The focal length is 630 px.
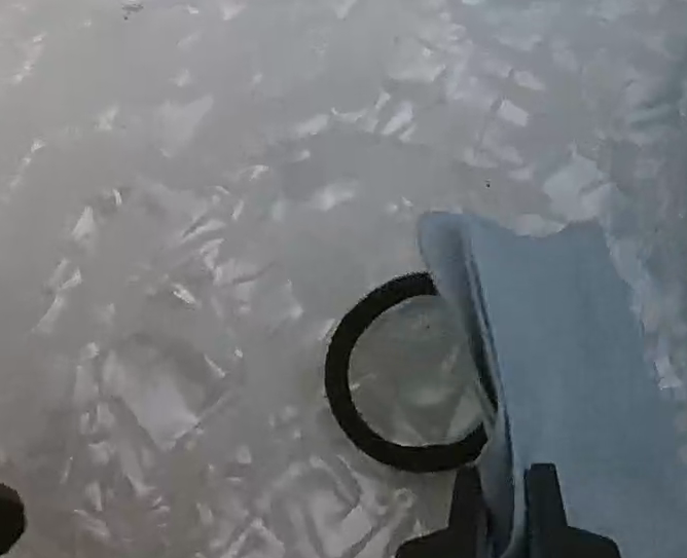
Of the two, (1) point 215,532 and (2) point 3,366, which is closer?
(1) point 215,532

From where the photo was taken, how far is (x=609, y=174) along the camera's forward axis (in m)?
0.191

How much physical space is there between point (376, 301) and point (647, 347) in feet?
0.271

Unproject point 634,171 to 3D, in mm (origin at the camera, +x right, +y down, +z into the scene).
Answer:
(94, -37, 189)

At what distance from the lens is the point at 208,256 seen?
0.696 ft

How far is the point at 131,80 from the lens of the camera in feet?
0.820

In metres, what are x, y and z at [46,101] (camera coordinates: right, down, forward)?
(-0.140, -0.081, 0.259)

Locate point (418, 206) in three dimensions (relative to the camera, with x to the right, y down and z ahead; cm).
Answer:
(2.4, -2.4, 20.1)

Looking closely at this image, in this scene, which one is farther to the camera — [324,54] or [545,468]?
[324,54]

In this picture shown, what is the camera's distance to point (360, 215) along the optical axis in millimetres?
205

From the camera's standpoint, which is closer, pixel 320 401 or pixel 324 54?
pixel 320 401

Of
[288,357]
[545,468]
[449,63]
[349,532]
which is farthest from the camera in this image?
[449,63]

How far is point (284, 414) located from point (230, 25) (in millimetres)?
161

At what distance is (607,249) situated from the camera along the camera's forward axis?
18.0 cm

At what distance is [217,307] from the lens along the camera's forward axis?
205 mm

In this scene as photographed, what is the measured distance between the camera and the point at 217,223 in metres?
0.216

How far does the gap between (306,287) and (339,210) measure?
0.028m

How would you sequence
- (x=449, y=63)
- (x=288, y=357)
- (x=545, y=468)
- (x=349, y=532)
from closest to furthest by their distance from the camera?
(x=545, y=468)
(x=349, y=532)
(x=288, y=357)
(x=449, y=63)

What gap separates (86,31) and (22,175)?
7.7 cm

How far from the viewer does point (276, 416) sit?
0.189m

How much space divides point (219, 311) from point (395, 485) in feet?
0.260

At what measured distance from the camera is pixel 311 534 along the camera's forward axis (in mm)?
174

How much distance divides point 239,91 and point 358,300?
0.099 metres
